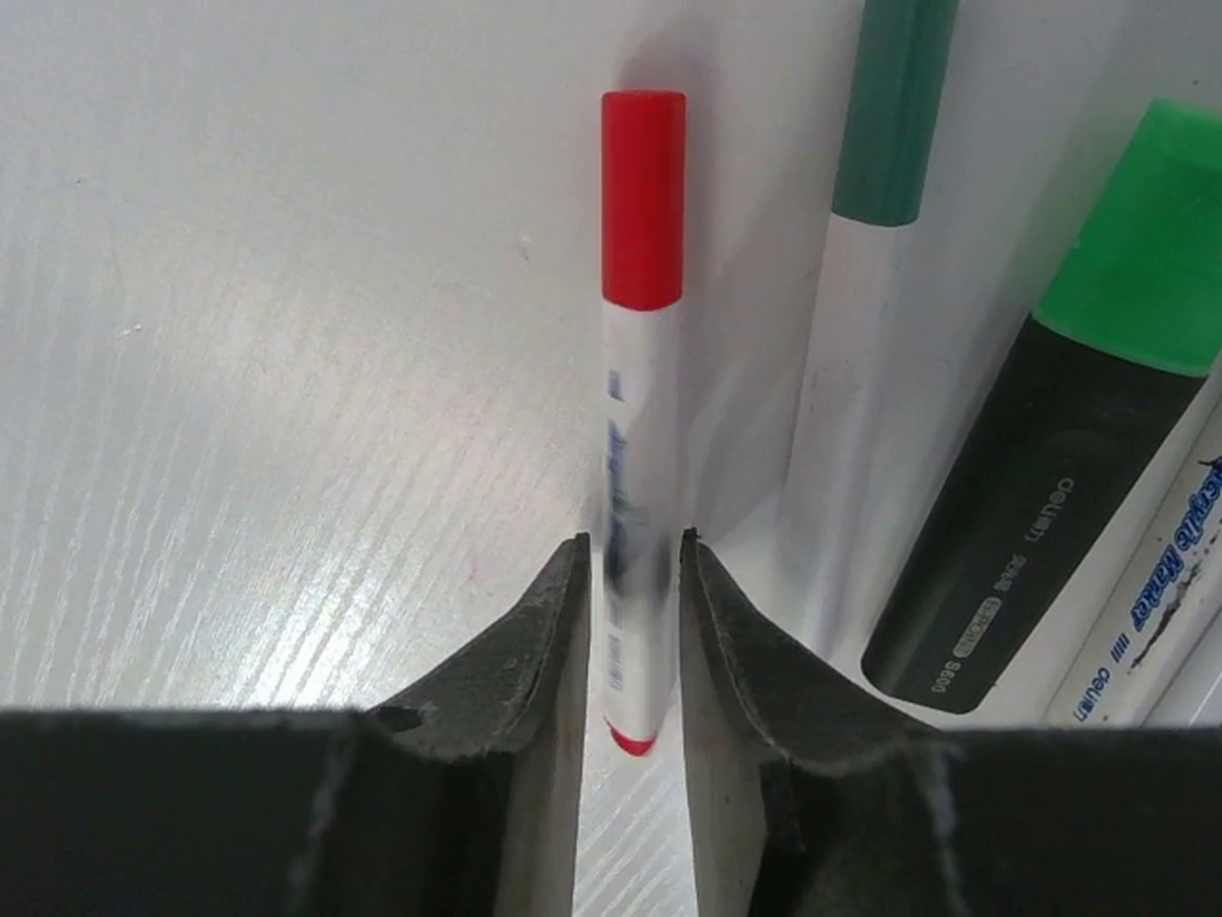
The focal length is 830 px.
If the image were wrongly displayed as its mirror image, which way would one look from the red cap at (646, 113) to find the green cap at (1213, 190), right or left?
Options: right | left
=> left
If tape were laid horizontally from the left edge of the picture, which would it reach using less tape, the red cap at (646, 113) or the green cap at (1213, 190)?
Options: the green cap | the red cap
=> the red cap
